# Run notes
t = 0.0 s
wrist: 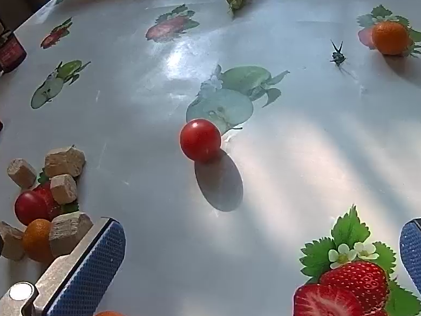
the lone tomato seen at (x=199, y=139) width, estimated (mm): 32
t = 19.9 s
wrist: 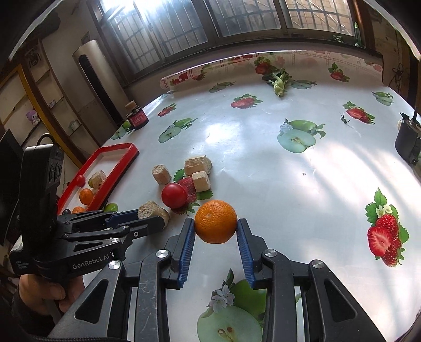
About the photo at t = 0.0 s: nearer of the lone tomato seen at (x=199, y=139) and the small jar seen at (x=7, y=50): lone tomato
